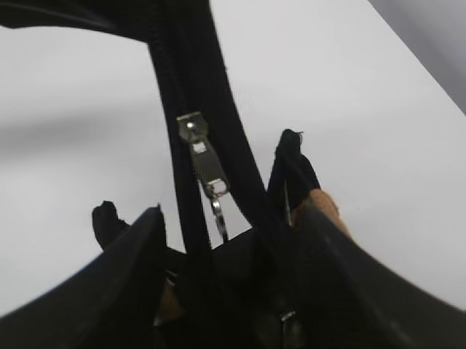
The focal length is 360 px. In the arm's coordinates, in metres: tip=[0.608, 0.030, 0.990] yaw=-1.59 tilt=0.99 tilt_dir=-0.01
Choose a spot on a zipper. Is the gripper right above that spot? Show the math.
Zipper: at (178, 94)
Spot straight below the gripper: (230, 329)
Error right in the picture ~ -0.018 m
Error up in the picture ~ 0.043 m
Picture right, in the arm's axes = (cos(yaw), sin(yaw)) = (cos(-1.59), sin(-1.59)) = (-0.019, -1.000)
Picture up, in the arm's axes = (-sin(yaw), cos(yaw)) = (1.000, -0.019)
Move = error right * picture right + error up * picture up = -0.018 * (-0.019, -1.000) + 0.043 * (1.000, -0.019) = (0.043, 0.017) m
Goal = tip + move = (0.608, 0.030) + (0.043, 0.017) = (0.651, 0.047) m
Distance to move = sqrt(0.043**2 + 0.017**2) = 0.046 m
Lined up (within 0.02 m)? 0.046 >= 0.02, so no
